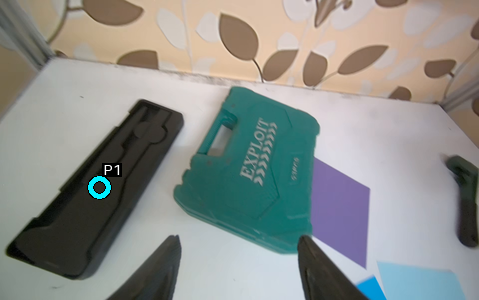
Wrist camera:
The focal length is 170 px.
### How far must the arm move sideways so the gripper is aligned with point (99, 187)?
7.3 inches to the left or so.

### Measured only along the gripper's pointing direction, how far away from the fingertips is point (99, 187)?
Roughly 4.5 inches ahead of the tips.

